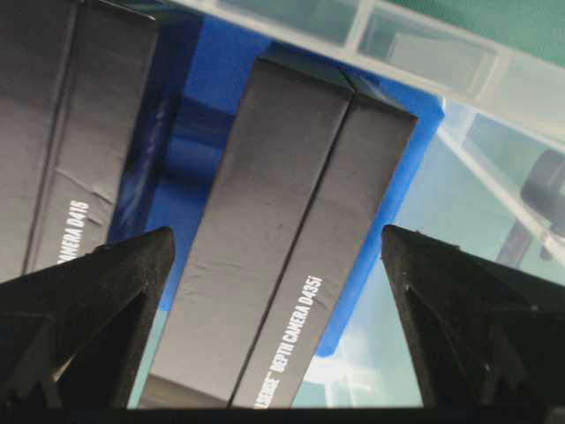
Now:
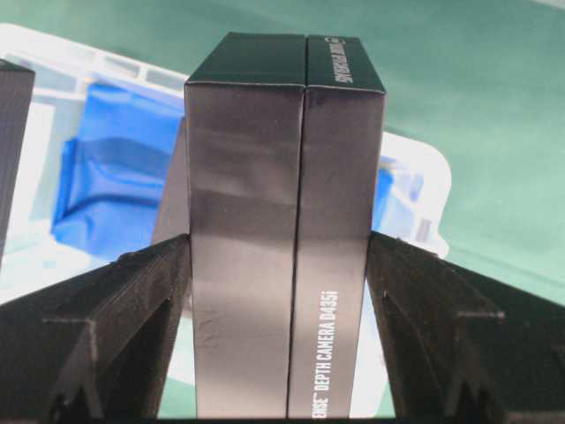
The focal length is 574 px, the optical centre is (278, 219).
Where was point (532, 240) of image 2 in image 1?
out of view
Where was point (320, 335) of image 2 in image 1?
moved
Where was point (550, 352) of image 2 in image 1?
on the gripper
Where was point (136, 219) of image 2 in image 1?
out of view
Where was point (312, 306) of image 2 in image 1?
moved
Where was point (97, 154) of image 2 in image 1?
out of view
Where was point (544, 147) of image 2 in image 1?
out of view
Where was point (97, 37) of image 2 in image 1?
out of view
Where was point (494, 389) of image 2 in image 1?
on the gripper
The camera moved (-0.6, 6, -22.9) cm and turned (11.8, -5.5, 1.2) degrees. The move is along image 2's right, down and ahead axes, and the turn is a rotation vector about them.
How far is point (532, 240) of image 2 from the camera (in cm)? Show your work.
Match in image 1: out of view, so can't triangulate
Depth ≈ 49.5 cm
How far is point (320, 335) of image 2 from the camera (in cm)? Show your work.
Match in image 1: it moved, so can't triangulate
Depth ≈ 15.5 cm
